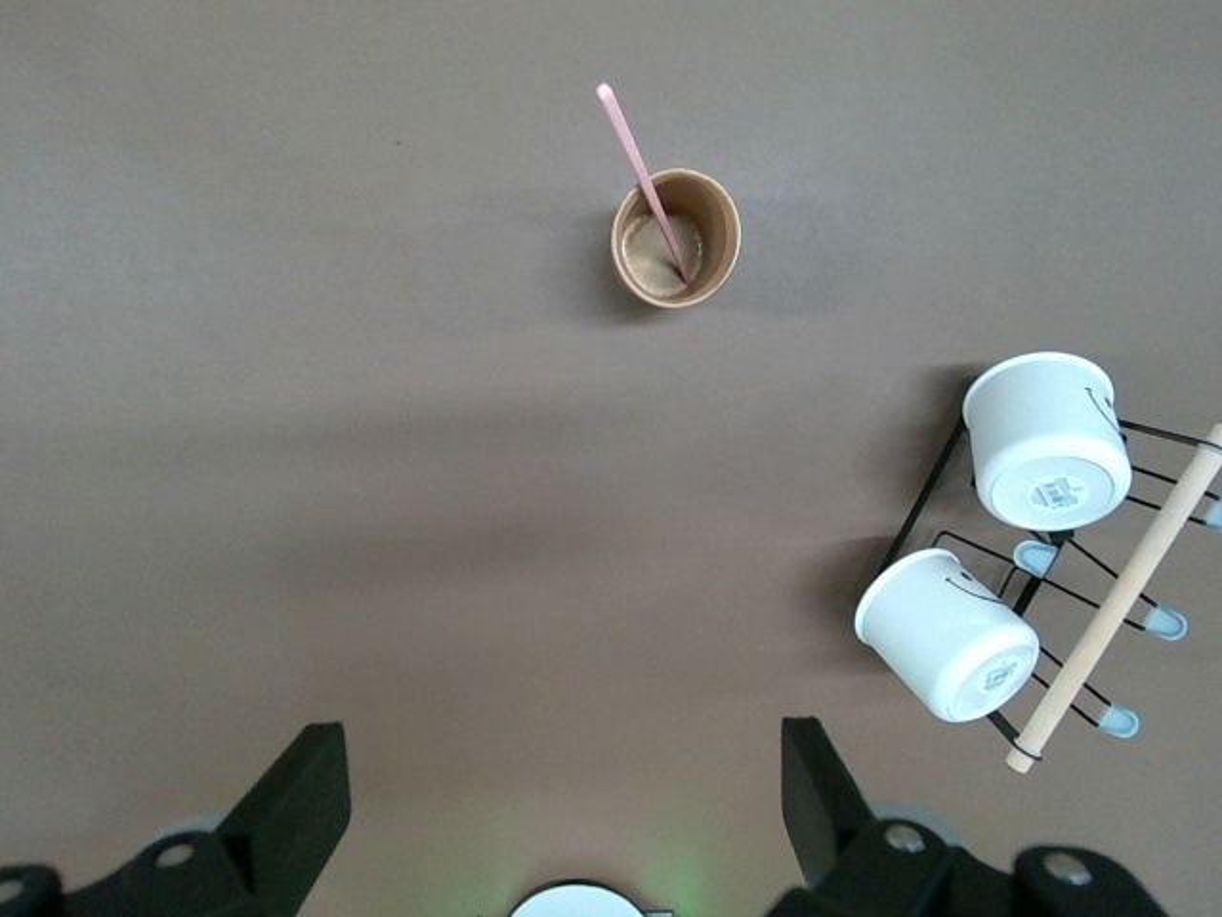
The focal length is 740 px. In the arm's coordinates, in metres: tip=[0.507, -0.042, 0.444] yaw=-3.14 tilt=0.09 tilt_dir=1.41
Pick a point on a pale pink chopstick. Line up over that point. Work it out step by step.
Pale pink chopstick: pixel (631, 148)
Where the gripper would land: (604, 422)
Gap right in the picture: about 0.020 m
Gap up in the picture: about 0.177 m
Picture right, in the arm's axes = (cos(yaw), sin(yaw)) = (cos(-3.14), sin(-3.14)) = (-1.000, -0.002)
Picture up, in the arm's axes = (-sin(yaw), cos(yaw)) = (0.002, -1.000)
Move = gap right * picture right + gap up * picture up = 0.020 * (-1.000, -0.002) + 0.177 * (0.002, -1.000) = (-0.020, -0.177) m
New position = tip + move = (0.507, -0.042) + (-0.020, -0.177) = (0.487, -0.219) m
Distance to move = sqrt((-0.020)^2 + (-0.177)^2) = 0.178 m
Lined up before the move (within 0.02 m)? 0.178 >= 0.02, so no
